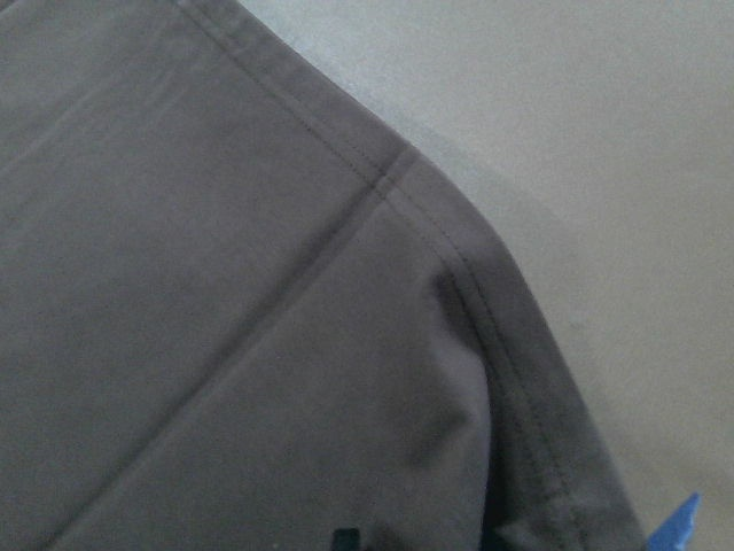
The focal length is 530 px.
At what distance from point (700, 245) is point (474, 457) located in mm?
99

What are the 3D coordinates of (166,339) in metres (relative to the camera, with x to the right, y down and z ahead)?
(-0.076, 0.025, 0.199)

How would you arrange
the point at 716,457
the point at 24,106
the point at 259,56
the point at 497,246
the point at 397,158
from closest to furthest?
1. the point at 716,457
2. the point at 497,246
3. the point at 397,158
4. the point at 259,56
5. the point at 24,106

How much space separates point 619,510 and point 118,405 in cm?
16.9

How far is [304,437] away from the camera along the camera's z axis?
17.5cm

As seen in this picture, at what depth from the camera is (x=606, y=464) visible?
15.2 cm

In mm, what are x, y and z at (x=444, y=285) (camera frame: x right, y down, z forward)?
(26, 4, 182)

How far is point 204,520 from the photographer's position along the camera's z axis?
0.565ft

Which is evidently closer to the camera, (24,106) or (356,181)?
(356,181)

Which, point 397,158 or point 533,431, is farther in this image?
point 397,158

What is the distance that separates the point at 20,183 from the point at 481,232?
214 mm

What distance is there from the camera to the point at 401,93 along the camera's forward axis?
8.57 inches

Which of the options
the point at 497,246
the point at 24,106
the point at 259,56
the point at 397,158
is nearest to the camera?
the point at 497,246

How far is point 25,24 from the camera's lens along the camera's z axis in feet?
0.959

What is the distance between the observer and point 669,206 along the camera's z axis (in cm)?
17.6

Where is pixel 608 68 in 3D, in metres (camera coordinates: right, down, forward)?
(0.091, -0.077, 0.200)

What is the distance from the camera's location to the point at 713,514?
14.2cm

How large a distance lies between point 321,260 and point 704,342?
12.7 centimetres

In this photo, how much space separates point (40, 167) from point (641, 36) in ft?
0.870

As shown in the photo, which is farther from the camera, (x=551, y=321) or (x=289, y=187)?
(x=289, y=187)

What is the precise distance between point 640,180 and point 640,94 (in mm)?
36

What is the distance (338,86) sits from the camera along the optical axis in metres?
0.225

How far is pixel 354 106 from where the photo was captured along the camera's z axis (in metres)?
0.218
